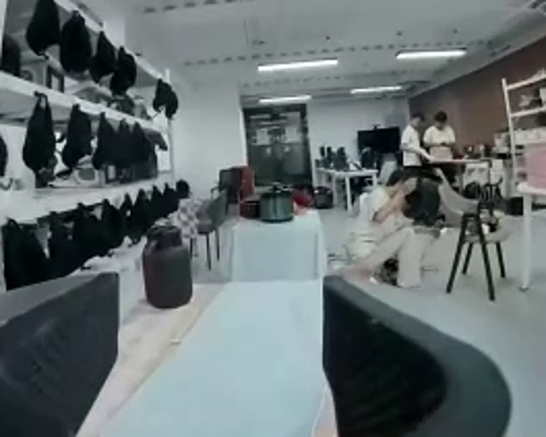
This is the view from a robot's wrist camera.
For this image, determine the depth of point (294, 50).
435.4 cm
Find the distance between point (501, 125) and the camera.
448.7 cm
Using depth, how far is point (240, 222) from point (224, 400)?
198.1 cm
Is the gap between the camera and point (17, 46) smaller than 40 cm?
No
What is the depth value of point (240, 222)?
246.9 cm
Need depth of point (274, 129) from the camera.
530.2 cm
